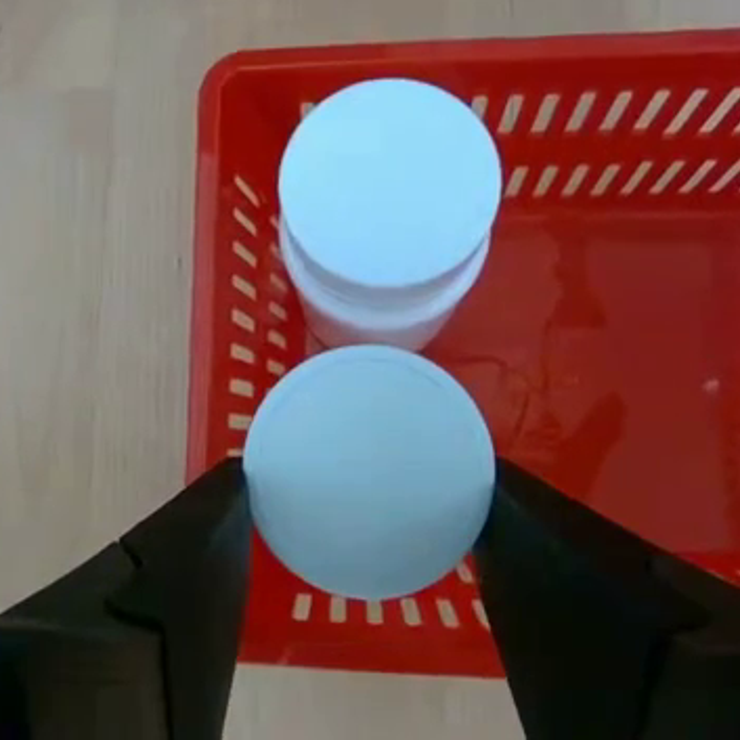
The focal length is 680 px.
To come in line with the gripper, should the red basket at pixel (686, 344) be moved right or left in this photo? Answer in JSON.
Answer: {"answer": "left"}
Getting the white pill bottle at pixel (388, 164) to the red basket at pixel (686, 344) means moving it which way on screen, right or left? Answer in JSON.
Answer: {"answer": "right"}
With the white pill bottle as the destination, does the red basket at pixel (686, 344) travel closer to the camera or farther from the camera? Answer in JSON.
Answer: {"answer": "closer"}
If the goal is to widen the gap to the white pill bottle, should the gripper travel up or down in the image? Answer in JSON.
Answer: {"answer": "down"}
